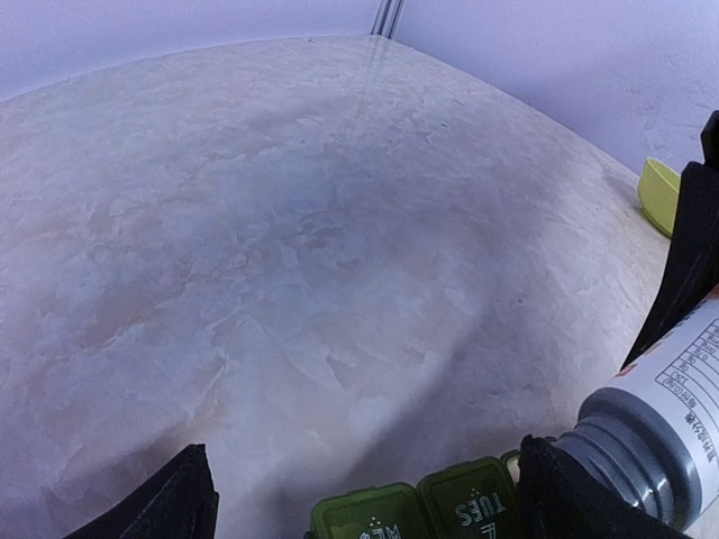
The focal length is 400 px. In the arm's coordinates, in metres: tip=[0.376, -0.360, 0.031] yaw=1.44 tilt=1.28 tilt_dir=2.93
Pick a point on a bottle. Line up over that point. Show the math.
Bottle: pixel (645, 435)
Where the gripper would land: (344, 490)
Error right in the picture ≈ 0.056 m
Error up in the picture ≈ -0.010 m (measured in the arm's xy plane; from this camera angle, the point appears above the landing spot)
Picture right, in the arm's axes = (cos(yaw), sin(yaw)) = (cos(1.44), sin(1.44)) = (0.130, 0.991)
Picture up, in the arm's axes = (-sin(yaw), cos(yaw)) = (-0.991, 0.130)
Move = error right × picture right + error up × picture up = 0.056 × (0.130, 0.991) + (-0.010) × (-0.991, 0.130) = (0.017, 0.054) m
Goal = tip + move = (0.376, -0.360) + (0.017, 0.054) = (0.393, -0.306) m
Distance to move = √(0.017² + 0.054²) = 0.057 m
Already lined up (within 0.02 m)? 0.057 ≥ 0.02, so no
